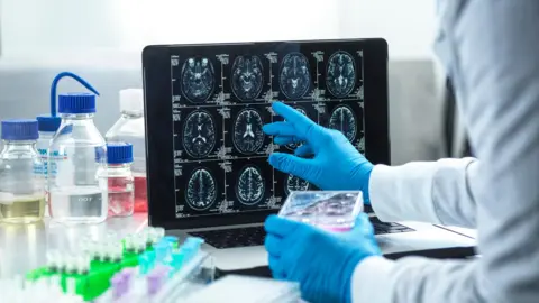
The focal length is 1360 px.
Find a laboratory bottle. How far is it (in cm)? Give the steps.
Pixel: (76, 164)
Endpoints: (76, 93), (78, 222)
Apparent size = √((78 − 76)² + (222 − 93)²) = 129 px
Physical size ≈ 17.5 cm
Distance = focal length × physical size ÷ apparent size = 1360 × 17.5 ÷ 129 = 184.5 cm
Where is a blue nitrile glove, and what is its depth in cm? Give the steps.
Pixel: (323, 149)
Endpoints: (270, 124), (367, 186)
Apparent size = √((367 − 270)² + (186 − 124)²) = 115 px
Physical size ≈ 15.1 cm
Distance = focal length × physical size ÷ apparent size = 1360 × 15.1 ÷ 115 = 178.6 cm
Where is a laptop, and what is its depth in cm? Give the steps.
Pixel: (237, 146)
Endpoints: (147, 144), (387, 128)
Apparent size = √((387 − 147)² + (144 − 128)²) = 241 px
Physical size ≈ 31.9 cm
Distance = focal length × physical size ÷ apparent size = 1360 × 31.9 ÷ 241 = 180.0 cm
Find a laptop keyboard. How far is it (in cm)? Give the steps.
Pixel: (259, 235)
Endpoints: (192, 235), (410, 228)
Apparent size = √((410 − 192)² + (235 − 228)²) = 218 px
Physical size ≈ 28.0 cm
Distance = focal length × physical size ÷ apparent size = 1360 × 28.0 ÷ 218 = 174.7 cm
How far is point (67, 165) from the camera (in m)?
1.862
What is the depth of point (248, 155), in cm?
181.6
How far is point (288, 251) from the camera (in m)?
1.502
